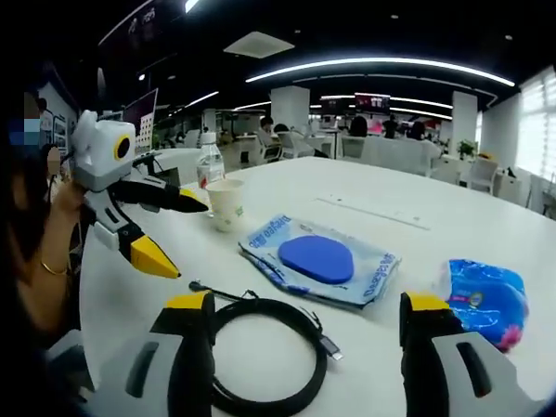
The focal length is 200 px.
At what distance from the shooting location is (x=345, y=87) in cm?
465.9

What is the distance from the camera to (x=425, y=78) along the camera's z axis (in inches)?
125.50

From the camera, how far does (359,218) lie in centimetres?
38.9

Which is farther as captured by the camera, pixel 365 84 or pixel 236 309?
pixel 365 84

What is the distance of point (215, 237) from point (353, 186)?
45.9 centimetres

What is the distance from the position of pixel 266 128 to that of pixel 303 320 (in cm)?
373.2

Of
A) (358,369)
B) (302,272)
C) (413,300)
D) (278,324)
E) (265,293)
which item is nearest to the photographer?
(413,300)

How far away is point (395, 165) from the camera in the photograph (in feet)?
4.053

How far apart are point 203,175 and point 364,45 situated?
4165 millimetres

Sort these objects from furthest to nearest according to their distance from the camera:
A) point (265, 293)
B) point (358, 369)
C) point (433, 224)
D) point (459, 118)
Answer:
1. point (459, 118)
2. point (433, 224)
3. point (265, 293)
4. point (358, 369)

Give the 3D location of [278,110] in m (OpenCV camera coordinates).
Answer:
(-0.065, -2.852, 5.287)

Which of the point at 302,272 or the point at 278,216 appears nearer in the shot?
the point at 302,272

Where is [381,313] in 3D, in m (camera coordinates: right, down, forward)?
(0.111, 0.118, 0.173)

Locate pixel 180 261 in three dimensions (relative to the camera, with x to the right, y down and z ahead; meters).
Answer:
(-0.157, 0.083, 0.279)

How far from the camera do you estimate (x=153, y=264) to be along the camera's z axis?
0.139 m

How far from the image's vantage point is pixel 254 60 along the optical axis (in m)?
3.751

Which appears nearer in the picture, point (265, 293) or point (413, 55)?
point (265, 293)

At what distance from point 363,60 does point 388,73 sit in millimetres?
1335

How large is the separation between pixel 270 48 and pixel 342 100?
1858 millimetres

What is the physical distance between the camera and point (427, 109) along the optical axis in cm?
374.5

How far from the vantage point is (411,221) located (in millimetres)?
359

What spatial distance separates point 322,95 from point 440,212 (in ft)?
18.921

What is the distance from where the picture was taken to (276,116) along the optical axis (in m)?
5.359
